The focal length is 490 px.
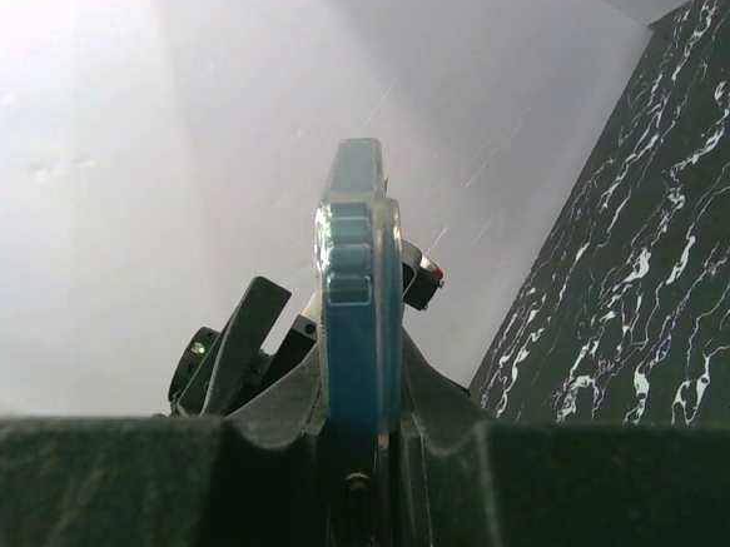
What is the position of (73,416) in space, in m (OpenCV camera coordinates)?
(-0.450, 0.220, 0.756)

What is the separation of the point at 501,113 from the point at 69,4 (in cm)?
65.6

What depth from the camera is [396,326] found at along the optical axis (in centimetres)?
8.4

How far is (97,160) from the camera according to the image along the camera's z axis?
28.36 inches

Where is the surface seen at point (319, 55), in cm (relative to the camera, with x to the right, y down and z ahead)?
(-6.8, -33.0, 74.0)

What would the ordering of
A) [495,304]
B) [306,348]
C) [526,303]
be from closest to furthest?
[306,348] < [526,303] < [495,304]

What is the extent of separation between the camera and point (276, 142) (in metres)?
0.746

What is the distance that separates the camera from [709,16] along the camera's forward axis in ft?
2.041

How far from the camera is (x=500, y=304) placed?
0.789 m

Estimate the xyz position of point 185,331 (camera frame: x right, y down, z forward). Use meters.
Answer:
(-0.276, 0.089, 0.759)

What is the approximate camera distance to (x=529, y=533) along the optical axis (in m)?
0.030

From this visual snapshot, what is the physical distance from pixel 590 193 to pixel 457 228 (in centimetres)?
20.2

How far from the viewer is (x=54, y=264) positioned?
72.9 centimetres

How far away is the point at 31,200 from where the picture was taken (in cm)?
71.6

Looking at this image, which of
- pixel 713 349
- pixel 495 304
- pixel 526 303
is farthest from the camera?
pixel 495 304

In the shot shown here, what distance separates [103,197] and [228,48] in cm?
28.8

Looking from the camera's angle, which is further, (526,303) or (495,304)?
(495,304)

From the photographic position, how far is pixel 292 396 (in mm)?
91

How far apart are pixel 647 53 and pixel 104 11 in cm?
80.5

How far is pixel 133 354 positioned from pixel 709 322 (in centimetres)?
74.1

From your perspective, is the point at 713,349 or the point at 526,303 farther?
the point at 526,303

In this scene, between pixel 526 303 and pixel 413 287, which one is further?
pixel 526 303

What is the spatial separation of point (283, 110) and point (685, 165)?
53.6 cm
